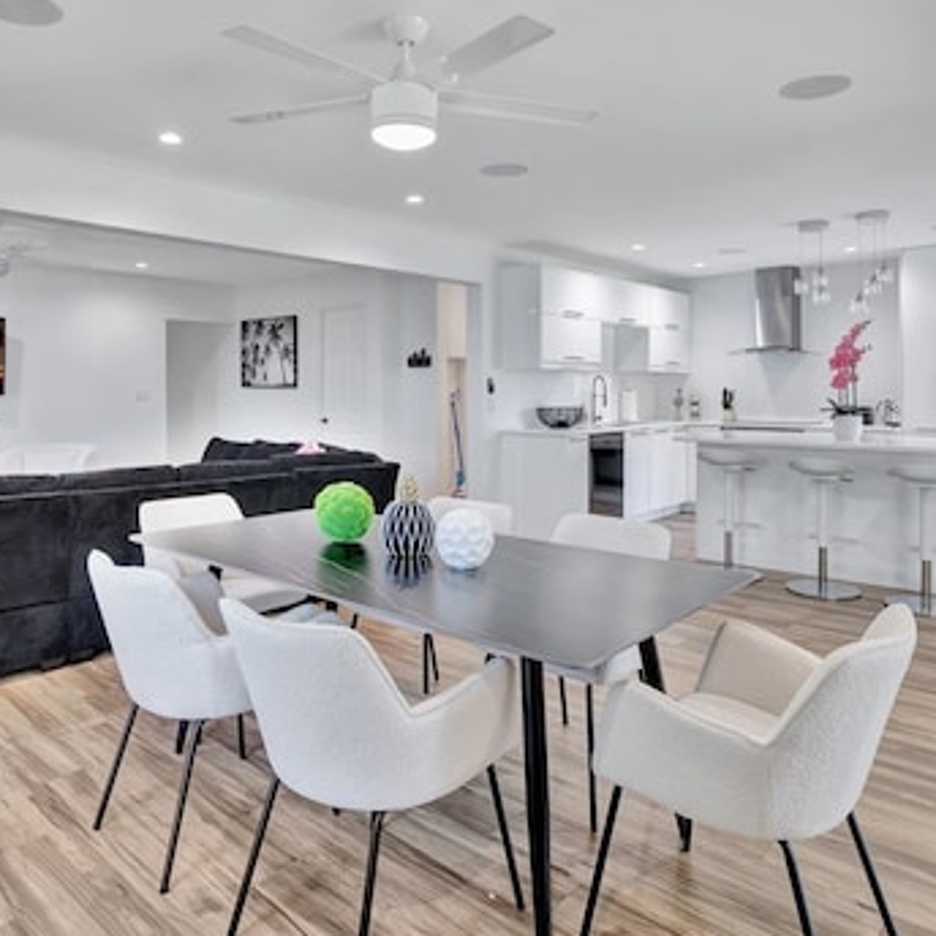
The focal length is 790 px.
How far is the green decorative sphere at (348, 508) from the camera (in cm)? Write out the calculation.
Endpoints: (312, 510), (376, 510)
Real size ~ 21.7 cm
Apparent size = 376 - 312 = 64 px
Distance from the camera = focal length * real size / apparent size = 790 * 21.7 / 64 = 267.9 cm
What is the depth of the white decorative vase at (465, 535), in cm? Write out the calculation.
Endpoints: (465, 506), (465, 571)
Real size ~ 19.2 cm
Apparent size = 571 - 506 = 65 px
Distance from the camera = focal length * real size / apparent size = 790 * 19.2 / 65 = 233.4 cm
